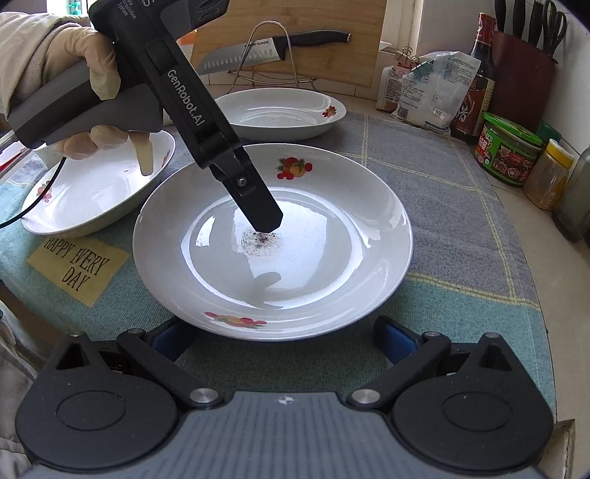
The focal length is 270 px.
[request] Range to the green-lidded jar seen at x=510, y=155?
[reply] 0.255 m.
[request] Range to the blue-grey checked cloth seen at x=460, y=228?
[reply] 0.210 m.
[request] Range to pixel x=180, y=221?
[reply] 0.182 m.
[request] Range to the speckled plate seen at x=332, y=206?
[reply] 0.208 m.
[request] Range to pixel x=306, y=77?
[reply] 0.378 m.
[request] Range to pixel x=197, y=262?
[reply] 0.160 m.
